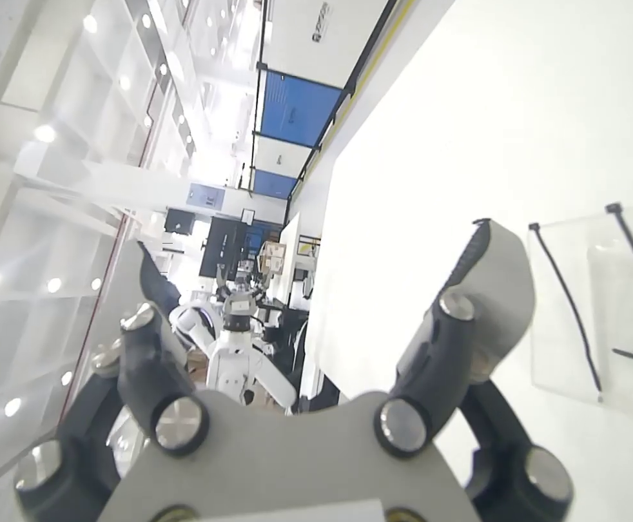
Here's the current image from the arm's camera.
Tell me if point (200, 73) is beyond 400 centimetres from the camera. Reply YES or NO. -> YES
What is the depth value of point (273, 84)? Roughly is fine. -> About 306 centimetres.
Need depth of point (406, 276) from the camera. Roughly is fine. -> Estimated at 40 centimetres.
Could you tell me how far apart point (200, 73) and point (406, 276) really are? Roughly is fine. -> Around 735 centimetres, point to point.
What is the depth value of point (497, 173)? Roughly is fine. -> 27 centimetres.
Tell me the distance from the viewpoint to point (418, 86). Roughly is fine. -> Looks like 43 centimetres.
